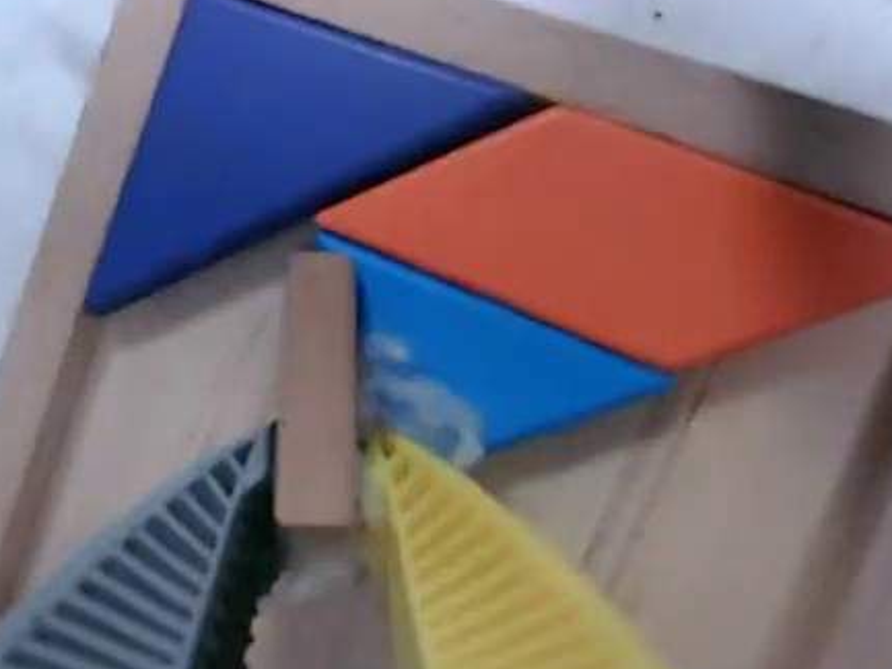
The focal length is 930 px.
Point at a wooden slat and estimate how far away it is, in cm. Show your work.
Pixel: (318, 348)
Endpoints: (316, 252), (316, 527)
Apparent span = 527 - 252 = 275 px
Real span ≈ 3.4 cm
Distance = focal length · real span / apparent span = 930 · 3.4 / 275 = 11.5 cm
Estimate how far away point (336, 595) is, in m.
0.129
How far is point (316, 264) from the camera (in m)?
0.117
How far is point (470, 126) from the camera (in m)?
0.116
